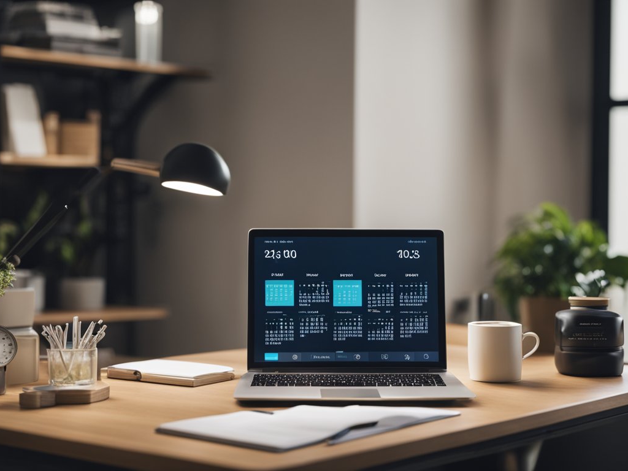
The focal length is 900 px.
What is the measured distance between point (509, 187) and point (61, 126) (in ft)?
6.21

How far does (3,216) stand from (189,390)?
227 cm

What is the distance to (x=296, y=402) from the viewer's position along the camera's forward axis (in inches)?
62.3

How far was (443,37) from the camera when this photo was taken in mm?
3713

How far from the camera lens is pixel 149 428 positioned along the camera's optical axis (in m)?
1.37

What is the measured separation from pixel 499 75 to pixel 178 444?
118 inches

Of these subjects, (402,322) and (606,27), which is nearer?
(402,322)

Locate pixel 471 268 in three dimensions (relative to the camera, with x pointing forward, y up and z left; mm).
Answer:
(3825, -143, -674)

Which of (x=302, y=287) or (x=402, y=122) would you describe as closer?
(x=302, y=287)

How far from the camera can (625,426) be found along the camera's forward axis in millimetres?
1972

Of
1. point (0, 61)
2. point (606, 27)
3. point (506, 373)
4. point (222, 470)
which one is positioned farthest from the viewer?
point (606, 27)

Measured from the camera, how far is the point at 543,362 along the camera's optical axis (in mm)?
2176

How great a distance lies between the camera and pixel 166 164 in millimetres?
1849

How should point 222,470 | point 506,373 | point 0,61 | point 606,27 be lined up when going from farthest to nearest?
point 606,27 → point 0,61 → point 506,373 → point 222,470

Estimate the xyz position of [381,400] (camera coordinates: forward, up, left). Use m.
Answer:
(1.57, -0.29, -0.12)

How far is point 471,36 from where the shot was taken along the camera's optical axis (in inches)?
152

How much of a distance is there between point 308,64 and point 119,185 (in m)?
1.03

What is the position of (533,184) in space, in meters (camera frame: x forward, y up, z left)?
(3.94, 0.23, -0.96)

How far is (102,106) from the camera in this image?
3873mm

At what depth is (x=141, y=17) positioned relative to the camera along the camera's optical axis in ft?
12.1

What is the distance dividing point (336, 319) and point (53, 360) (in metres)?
0.56

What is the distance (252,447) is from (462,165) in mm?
2721

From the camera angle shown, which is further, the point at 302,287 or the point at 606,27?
the point at 606,27
